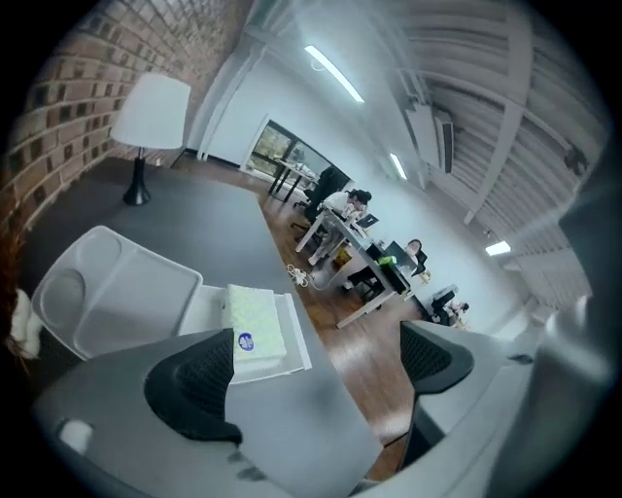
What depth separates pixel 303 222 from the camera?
2823 mm

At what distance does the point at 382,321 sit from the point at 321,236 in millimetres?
1605

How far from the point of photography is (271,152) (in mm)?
3035

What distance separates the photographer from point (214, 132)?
1986 millimetres

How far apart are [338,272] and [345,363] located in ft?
4.273

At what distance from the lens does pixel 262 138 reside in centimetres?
269.9

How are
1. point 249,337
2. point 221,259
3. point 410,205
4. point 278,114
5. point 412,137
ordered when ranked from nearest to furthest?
point 249,337 → point 221,259 → point 412,137 → point 278,114 → point 410,205

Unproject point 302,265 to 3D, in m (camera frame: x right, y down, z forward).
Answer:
(-0.133, 0.201, 1.821)

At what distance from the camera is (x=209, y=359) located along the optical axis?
0.208 ft

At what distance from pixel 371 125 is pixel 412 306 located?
15.228 ft

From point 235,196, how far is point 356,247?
105.8cm

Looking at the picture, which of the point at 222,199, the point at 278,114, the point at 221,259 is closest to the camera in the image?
the point at 221,259

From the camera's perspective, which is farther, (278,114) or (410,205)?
(410,205)

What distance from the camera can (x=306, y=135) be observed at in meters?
2.979

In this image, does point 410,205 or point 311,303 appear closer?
point 311,303

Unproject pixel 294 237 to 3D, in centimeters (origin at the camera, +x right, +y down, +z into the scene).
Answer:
(-27.5, -16.9, 217.0)

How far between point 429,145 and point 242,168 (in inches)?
146.50

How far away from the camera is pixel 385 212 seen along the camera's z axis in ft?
14.510

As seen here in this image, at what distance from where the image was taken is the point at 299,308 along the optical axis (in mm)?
402

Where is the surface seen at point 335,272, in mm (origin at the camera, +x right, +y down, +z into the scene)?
(339, 360, 2178)

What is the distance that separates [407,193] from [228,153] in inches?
195.41

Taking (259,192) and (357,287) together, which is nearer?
(357,287)

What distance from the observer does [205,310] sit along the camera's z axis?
0.225 meters
